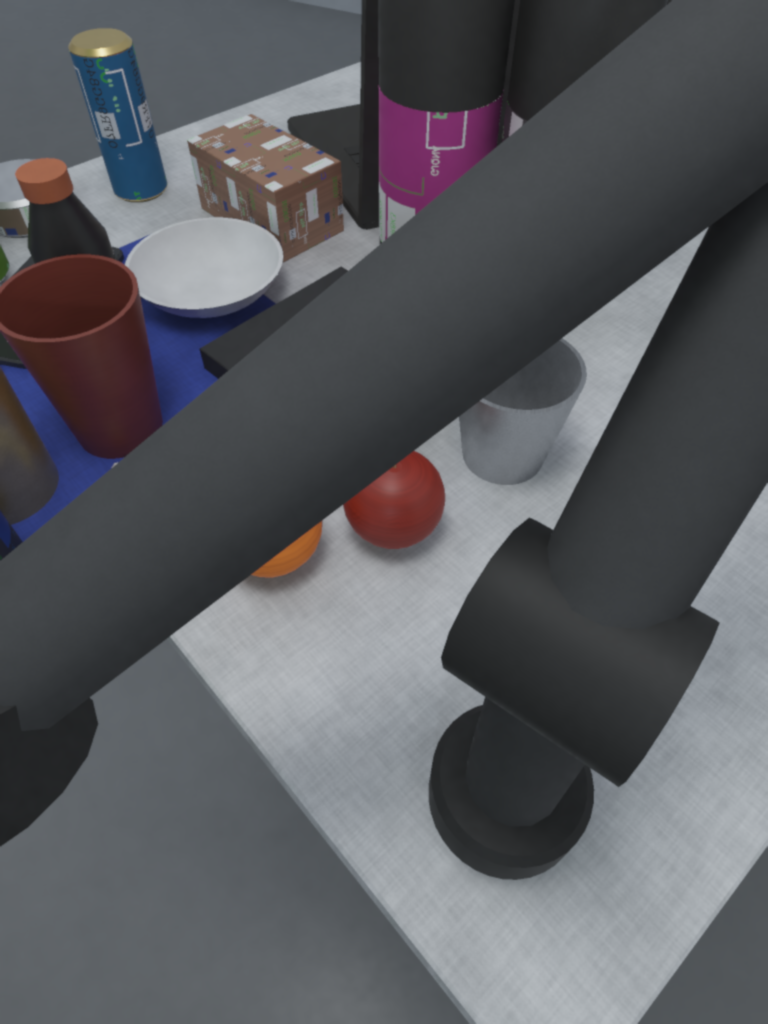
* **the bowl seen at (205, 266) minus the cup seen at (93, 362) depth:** 21 cm
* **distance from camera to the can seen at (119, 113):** 63 cm
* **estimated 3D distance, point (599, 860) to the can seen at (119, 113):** 68 cm
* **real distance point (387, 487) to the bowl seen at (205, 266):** 33 cm
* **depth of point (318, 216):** 63 cm
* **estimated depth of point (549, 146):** 15 cm
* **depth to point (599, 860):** 34 cm
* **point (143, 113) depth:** 64 cm
